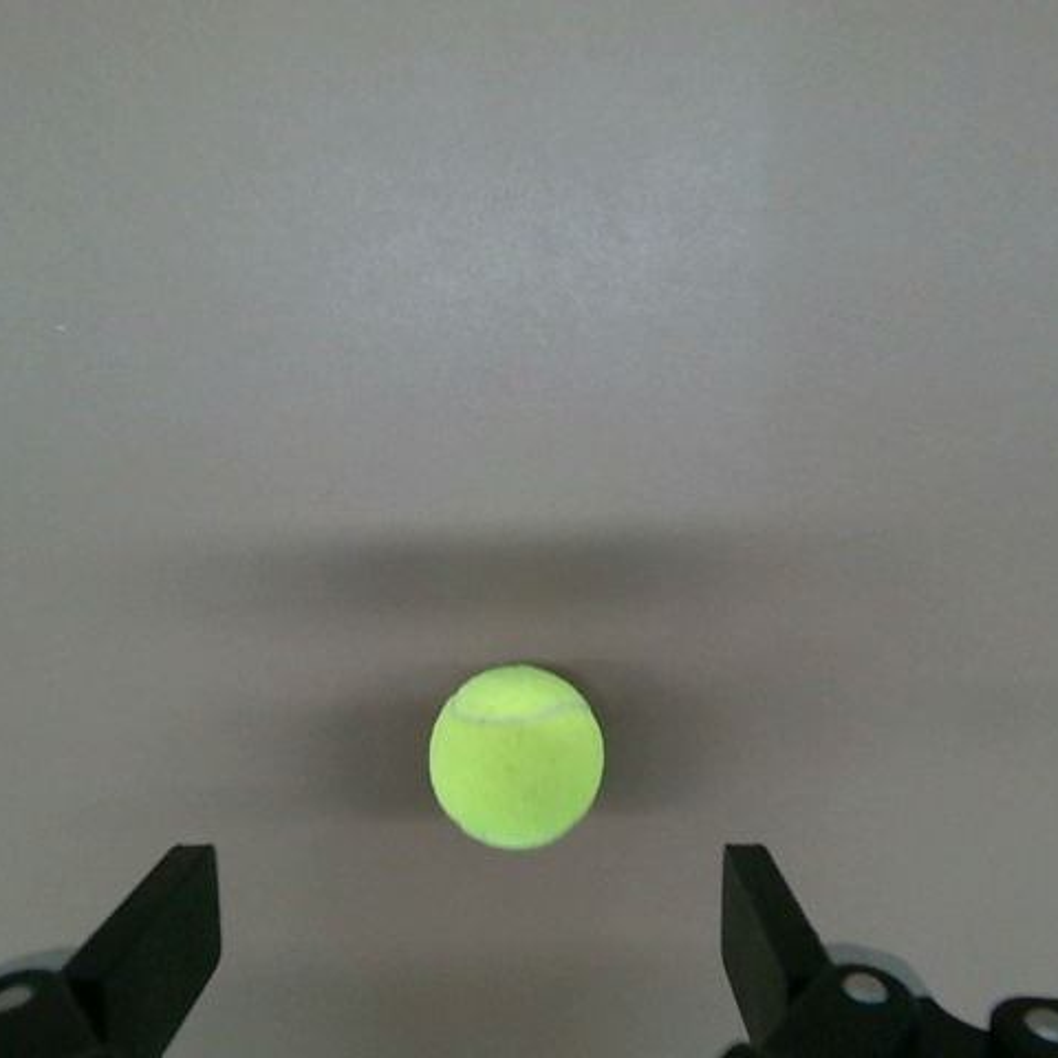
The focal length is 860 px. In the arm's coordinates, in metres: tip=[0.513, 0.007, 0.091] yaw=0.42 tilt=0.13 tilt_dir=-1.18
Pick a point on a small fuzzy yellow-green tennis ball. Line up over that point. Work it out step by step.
Small fuzzy yellow-green tennis ball: at (516, 739)
Spot straight below the gripper: (496, 650)
Offset right in the image ≈ 0.007 m
Offset up in the image ≈ -0.013 m
Image right, in the arm's axes = (cos(yaw), sin(yaw)) = (cos(0.42), sin(0.42)) = (0.913, 0.408)
Image up, in the arm's axes = (-sin(yaw), cos(yaw)) = (-0.408, 0.913)
Move = offset right · image right + offset up · image up = 0.007 · (0.913, 0.408) + (-0.013) · (-0.408, 0.913) = (0.012, -0.009) m
Target = tip + move = (0.513, 0.007) + (0.012, -0.009) = (0.525, -0.002) m
Distance to move = √(0.012² + (-0.009)²) = 0.015 m
Already lined up (within 0.02 m)? 0.015 < 0.02, so yes
